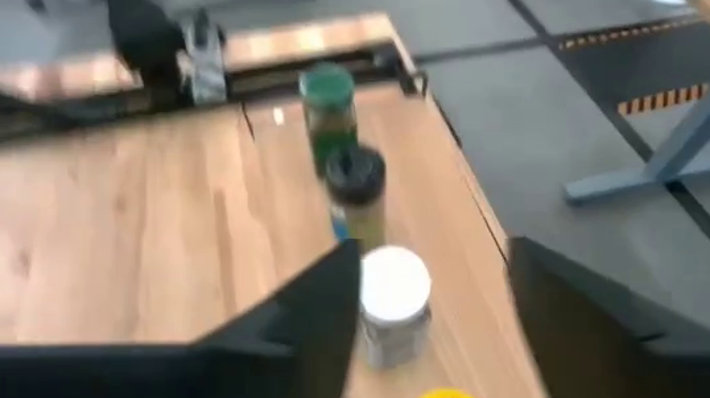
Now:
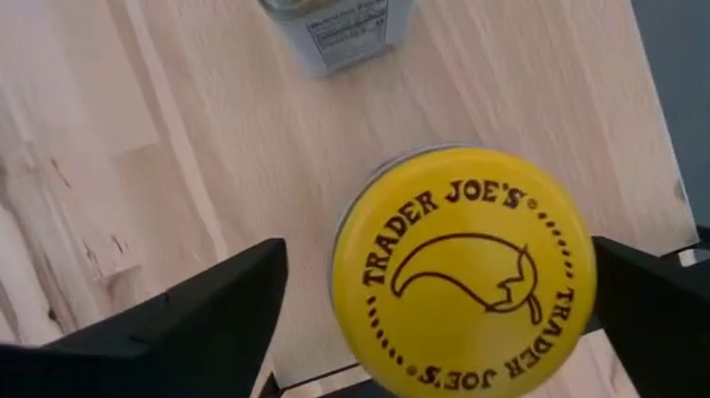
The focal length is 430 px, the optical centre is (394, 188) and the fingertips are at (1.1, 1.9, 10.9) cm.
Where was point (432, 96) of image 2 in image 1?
[435, 383]
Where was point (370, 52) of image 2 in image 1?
[405, 357]
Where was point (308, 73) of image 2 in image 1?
[372, 370]
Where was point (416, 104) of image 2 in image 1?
[426, 387]
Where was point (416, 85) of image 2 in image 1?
[426, 376]
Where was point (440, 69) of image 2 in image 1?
[439, 367]
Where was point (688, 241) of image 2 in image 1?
out of view
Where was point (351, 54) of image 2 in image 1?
[396, 359]
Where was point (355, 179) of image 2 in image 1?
out of view
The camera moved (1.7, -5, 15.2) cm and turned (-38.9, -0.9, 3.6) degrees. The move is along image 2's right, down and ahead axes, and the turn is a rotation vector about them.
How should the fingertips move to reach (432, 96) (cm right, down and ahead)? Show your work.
Same point in image 1: (435, 383)
Lens distortion: small, but the parallax is too slight for a reliable depth
Depth by eye ~ 17.8 cm
Right of the camera = (x - centre x) * depth / focal length = (432 - 394) * 17.8 / 430 = 1.6 cm
Down from the camera = (y - centre y) * depth / focal length = (96 - 188) * 17.8 / 430 = -3.8 cm
Offset = (right, down, depth) - fingertips = (1.6, -3.8, 17.8) - (1.1, 1.9, 10.9) = (0.5, -5.7, 6.9) cm
Would the fingertips close on that exact spot? no
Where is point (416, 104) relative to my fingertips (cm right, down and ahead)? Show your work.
Same point in image 1: (426, 387)
Lens distortion: small, but the parallax is too slight for a reliable depth
Depth by eye ~ 17.8 cm
Right of the camera = (x - centre x) * depth / focal length = (416 - 394) * 17.8 / 430 = 0.9 cm
Down from the camera = (y - centre y) * depth / focal length = (104 - 188) * 17.8 / 430 = -3.5 cm
Offset = (right, down, depth) - fingertips = (0.9, -3.5, 17.8) - (1.1, 1.9, 10.9) = (-0.2, -5.4, 6.9) cm
Would the fingertips close on that exact spot? no
